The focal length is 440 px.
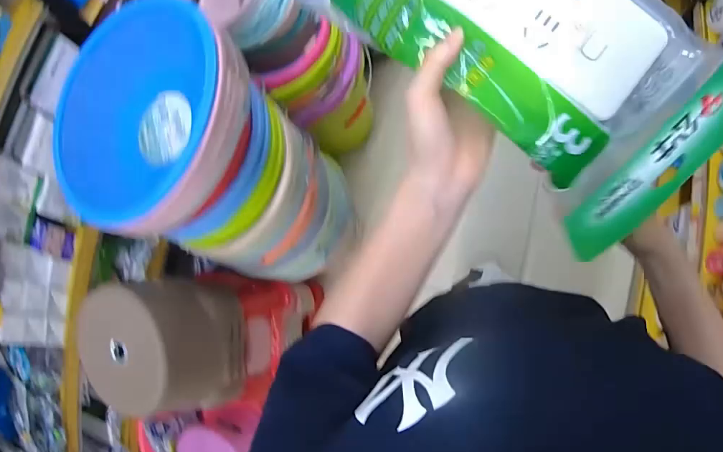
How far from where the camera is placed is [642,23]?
0.201m

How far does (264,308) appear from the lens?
1.116 meters

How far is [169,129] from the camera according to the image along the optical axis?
67.5cm

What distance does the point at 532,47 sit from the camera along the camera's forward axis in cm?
23.4

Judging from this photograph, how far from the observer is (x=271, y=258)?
2.977ft

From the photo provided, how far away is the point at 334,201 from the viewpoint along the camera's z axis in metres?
1.064

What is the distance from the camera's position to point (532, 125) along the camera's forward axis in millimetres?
250

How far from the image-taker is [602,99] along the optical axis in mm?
230

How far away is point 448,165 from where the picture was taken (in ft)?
0.930
